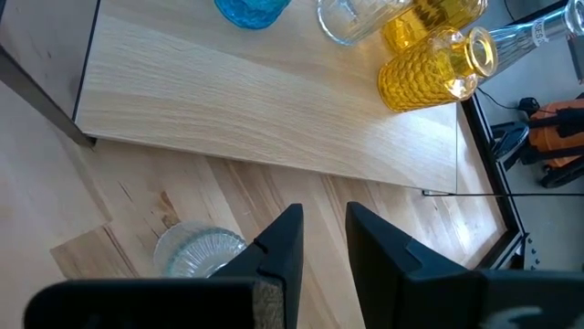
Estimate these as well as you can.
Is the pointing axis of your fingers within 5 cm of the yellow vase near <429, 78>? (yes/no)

No

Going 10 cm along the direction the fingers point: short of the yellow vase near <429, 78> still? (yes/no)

Yes

